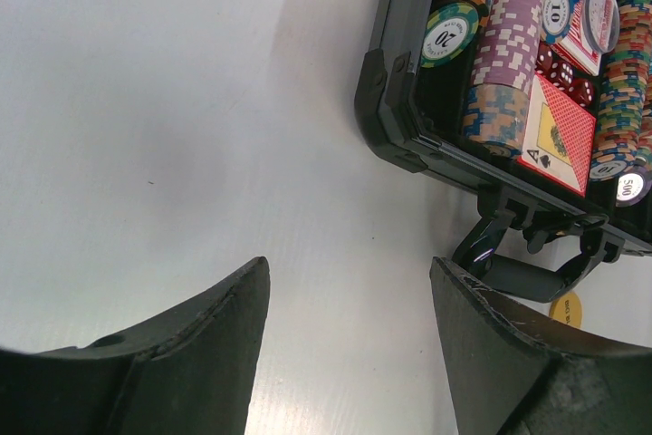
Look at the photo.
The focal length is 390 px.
approach-axis distance from fingertips to the poker chip at (636, 181): 0.160 meters
the poker chip at (636, 181) left-right offset from the jaws: Right by 0.251 meters
